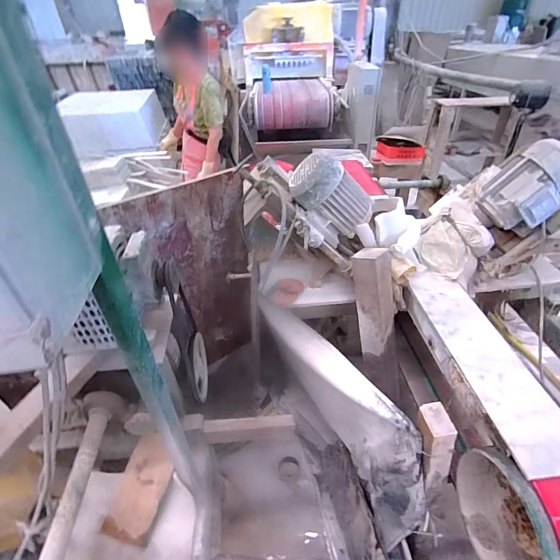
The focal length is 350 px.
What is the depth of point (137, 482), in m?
0.874
